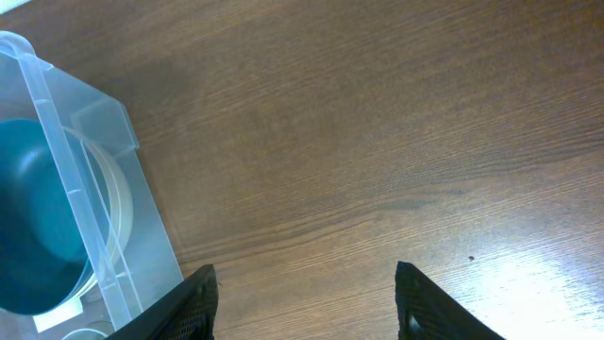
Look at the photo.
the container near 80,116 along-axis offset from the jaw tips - 21.9 centimeters.
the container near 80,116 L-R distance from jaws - Left 21.6 centimeters.
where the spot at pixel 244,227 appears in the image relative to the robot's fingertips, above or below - Above.
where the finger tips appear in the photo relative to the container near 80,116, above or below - Below.
